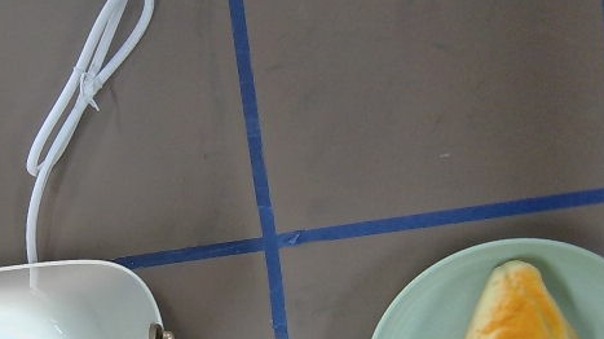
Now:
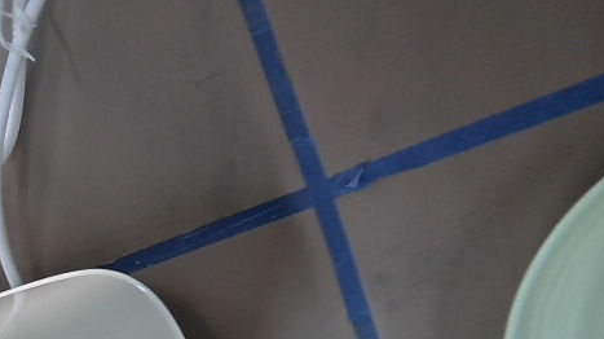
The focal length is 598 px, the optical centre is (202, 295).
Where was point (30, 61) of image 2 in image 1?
[93, 109]
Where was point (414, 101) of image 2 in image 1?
[338, 200]
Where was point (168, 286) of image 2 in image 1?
[152, 285]
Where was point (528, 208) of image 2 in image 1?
[389, 276]
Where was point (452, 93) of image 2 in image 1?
[359, 201]
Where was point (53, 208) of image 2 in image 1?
[75, 213]
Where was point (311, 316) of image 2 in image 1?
[248, 321]
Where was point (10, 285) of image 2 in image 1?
[29, 260]
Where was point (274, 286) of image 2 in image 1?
[228, 297]
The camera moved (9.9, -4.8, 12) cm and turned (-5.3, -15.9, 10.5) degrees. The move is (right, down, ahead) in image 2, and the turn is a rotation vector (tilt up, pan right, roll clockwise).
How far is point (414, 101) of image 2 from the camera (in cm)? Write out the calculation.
In image 1: (338, 200)
Lens distortion: small
Without the rotation = (338, 200) rotated by (5.3, 15.9, -10.5) degrees = (505, 86)
Shift in x = 505 - 414 = 91 px
Pixels from centre = 505 - 202 = 303 px
Depth = (focal length × move right - pixels from centre × move ahead) / shift = (598 × 9.9 - 303 × 12) / 91 = (5920.2 - 3636) / 91 = 2284.2 / 91 = 25.1 cm
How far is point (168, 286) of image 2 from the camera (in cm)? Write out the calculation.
In image 1: (152, 285)
Lens distortion: small
Without the rotation = (152, 285) rotated by (5.3, 15.9, -10.5) degrees = (313, 223)
Shift in x = 313 - 168 = 145 px
Pixels from centre = 313 - 202 = 111 px
Depth = (focal length × move right - pixels from centre × move ahead) / shift = (598 × 9.9 - 111 × 12) / 145 = (5920.2 - 1332) / 145 = 4588.2 / 145 = 31.6 cm
